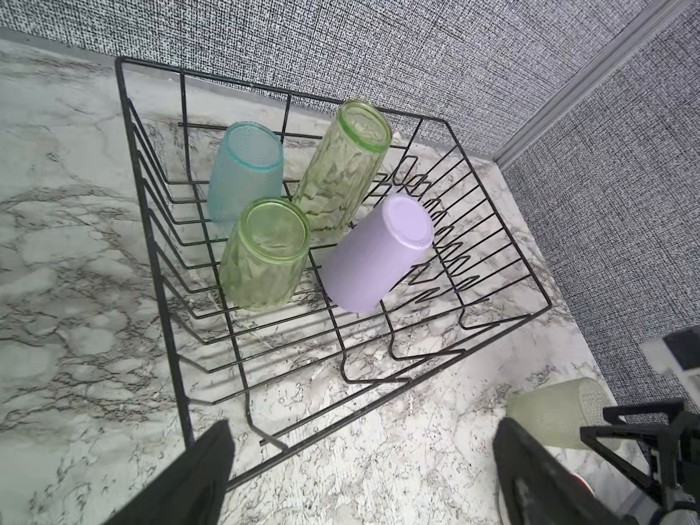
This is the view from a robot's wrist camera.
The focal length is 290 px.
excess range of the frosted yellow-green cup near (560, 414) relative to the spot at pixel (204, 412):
0.080 m
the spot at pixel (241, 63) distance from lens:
0.481 m
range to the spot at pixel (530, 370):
0.496 m
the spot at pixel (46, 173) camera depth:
0.308 m
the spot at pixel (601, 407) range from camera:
0.351 m
